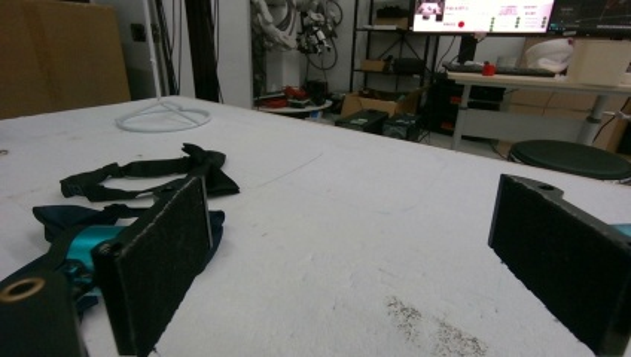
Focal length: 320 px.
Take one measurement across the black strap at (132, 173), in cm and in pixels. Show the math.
Actual size ≈ 12.8 cm
Endpoints: (67, 177), (219, 169)
Size in the image = √((219 − 67)² + (177 − 169)²) = 152 px
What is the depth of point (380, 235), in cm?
23.3
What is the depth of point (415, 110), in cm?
275.4
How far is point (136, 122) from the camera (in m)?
0.49
